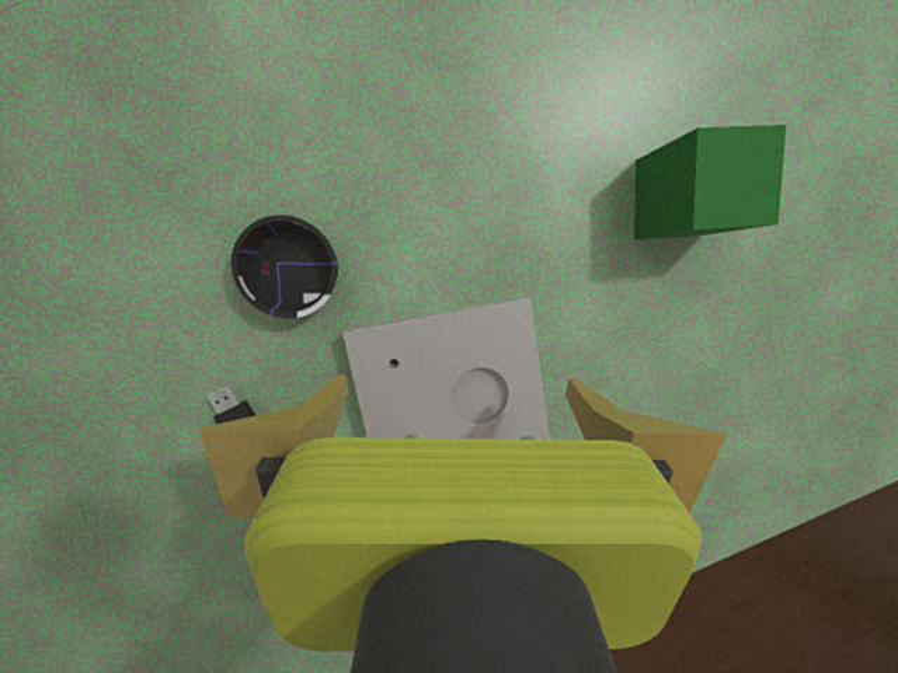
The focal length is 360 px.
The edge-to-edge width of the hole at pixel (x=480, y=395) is 34 mm.
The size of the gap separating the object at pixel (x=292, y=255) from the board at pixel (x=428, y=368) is 17 mm.
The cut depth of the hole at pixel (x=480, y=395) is 5 mm.
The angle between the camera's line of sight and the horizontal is 79°.
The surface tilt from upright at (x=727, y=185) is 90°.
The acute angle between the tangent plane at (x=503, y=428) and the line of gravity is 90°.
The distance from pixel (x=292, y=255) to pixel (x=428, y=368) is 95 mm.
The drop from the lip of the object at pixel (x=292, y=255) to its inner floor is 13 mm.
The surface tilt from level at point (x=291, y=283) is 0°.
